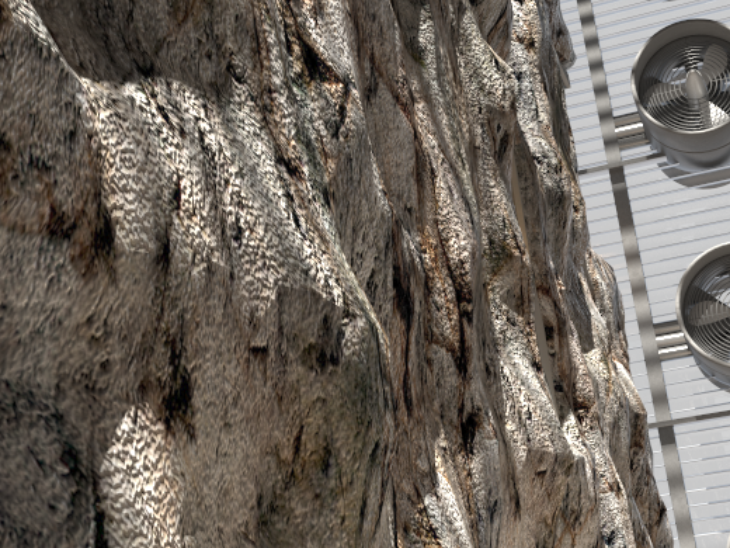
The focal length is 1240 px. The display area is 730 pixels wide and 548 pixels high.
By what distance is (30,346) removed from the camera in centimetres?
258

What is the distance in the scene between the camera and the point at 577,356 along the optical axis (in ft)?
33.1

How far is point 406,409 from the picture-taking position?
5100 mm

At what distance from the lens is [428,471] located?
204 inches

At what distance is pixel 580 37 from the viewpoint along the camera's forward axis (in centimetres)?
1814

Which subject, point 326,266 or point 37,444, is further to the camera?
point 326,266

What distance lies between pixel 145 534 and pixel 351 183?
2.29 metres

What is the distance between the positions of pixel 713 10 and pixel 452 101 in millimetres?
11504

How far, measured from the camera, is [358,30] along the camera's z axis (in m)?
5.48

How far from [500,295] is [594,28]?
1135cm

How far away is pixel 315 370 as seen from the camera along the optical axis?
3.57 metres

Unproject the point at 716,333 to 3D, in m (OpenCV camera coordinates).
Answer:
(4.36, 0.74, 15.41)

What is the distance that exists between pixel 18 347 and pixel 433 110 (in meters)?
4.41

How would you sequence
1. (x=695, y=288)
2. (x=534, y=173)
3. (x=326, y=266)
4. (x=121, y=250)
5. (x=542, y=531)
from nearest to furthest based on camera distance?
(x=121, y=250), (x=326, y=266), (x=542, y=531), (x=534, y=173), (x=695, y=288)

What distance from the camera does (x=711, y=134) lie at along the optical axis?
15737 millimetres

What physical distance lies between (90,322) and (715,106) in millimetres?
14482

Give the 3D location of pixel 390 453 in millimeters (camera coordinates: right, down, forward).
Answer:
(83, 568, 3971)

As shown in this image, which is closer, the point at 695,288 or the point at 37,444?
the point at 37,444

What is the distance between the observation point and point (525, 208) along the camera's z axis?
32.2 ft

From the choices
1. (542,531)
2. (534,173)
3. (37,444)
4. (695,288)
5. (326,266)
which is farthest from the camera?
(695,288)

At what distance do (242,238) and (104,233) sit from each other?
0.68 metres

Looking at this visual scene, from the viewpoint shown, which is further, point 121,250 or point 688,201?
point 688,201

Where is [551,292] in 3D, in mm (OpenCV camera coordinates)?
(1452, 147, 9703)
